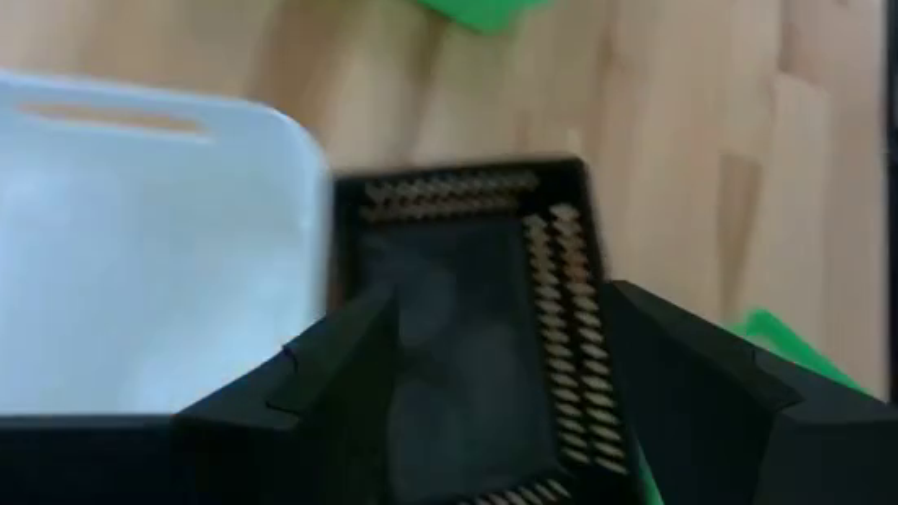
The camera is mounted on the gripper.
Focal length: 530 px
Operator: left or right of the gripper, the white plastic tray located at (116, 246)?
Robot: left
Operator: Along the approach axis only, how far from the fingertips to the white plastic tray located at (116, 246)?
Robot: 110 millimetres
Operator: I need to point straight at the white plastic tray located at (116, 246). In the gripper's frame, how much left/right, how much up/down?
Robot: left by 158 millimetres / down by 34 millimetres
